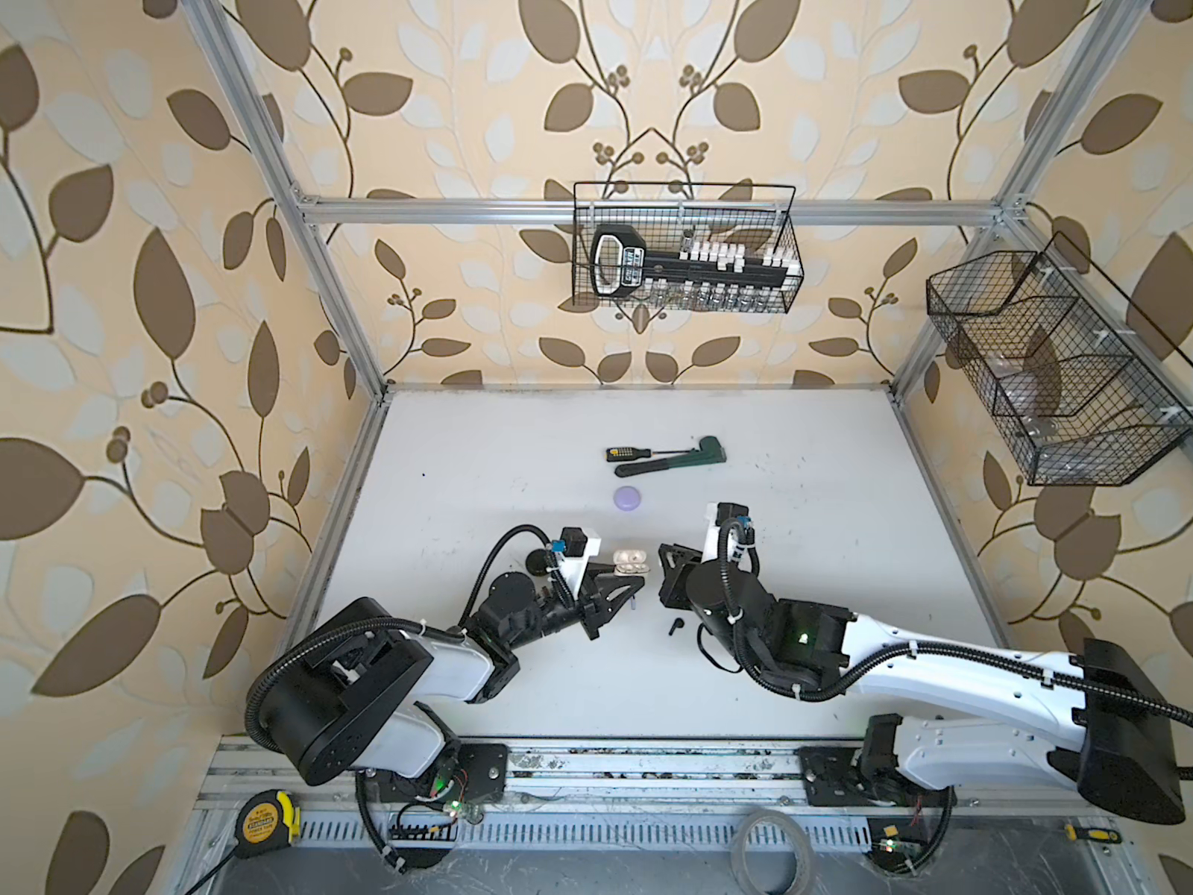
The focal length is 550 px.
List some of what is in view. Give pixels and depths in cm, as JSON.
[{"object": "green handled tool", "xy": [637, 461], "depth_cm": 109.1}, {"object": "purple round earbud case", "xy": [627, 497], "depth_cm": 104.0}, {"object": "yellow tape measure", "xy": [268, 822], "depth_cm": 69.4}]
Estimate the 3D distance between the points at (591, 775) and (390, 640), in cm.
41.7
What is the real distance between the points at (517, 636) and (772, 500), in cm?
58.2
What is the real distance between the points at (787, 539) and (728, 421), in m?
0.315
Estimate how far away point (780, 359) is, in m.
1.204
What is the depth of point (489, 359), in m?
1.209
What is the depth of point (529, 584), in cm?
67.1
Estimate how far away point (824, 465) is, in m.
1.093
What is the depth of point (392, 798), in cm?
73.6
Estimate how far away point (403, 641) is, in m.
0.509
